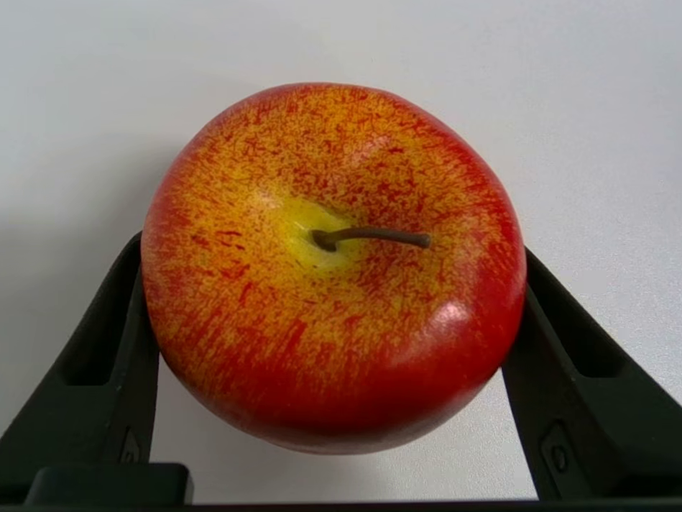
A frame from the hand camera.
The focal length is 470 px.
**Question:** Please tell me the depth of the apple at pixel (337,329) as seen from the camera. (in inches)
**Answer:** Somewhere near 2.9 in.

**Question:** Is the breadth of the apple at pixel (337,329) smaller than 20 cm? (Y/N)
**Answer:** Y.

